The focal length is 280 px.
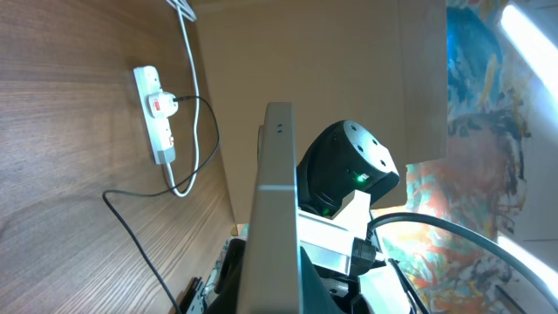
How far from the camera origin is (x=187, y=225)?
708 mm

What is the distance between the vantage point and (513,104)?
226.4cm

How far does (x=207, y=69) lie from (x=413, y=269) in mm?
2767

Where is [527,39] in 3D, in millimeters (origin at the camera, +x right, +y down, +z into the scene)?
(1597, -762, 1807)

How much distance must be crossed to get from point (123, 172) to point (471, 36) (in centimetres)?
262.8

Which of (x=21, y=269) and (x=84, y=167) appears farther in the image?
(x=84, y=167)

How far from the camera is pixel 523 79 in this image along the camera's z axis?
221.1cm

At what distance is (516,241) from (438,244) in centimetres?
65.8

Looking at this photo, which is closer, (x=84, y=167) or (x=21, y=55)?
(x=21, y=55)

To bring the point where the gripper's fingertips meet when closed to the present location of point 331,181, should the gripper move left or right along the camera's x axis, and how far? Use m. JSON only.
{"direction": "right", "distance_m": 0.043}

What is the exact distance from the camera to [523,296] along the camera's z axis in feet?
8.292

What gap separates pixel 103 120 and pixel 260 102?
559 millimetres

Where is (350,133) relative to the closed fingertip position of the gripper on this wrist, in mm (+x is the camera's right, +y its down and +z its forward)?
(58, -54, 135)

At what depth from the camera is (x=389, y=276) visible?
1.054ft

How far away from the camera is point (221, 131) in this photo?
99.9cm

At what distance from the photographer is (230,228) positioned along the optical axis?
104.1 centimetres

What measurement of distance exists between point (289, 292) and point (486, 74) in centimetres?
281.3

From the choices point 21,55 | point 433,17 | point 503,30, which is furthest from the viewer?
point 503,30

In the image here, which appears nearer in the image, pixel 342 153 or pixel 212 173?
pixel 342 153

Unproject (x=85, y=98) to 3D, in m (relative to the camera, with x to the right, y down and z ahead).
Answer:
(-0.298, -0.090, 0.430)

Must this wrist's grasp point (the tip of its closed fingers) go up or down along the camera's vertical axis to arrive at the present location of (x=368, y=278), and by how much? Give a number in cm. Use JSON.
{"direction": "down", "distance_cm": 9.9}

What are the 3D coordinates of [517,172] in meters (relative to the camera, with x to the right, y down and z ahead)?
(2.034, 0.124, 2.391)

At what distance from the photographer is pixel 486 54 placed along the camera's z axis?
2.199 meters

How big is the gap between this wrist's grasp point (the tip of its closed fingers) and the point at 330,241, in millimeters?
61

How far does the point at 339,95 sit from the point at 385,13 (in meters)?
0.280

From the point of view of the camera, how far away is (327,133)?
24.5cm

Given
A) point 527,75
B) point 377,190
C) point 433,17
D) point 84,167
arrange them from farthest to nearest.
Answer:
point 527,75 → point 433,17 → point 84,167 → point 377,190
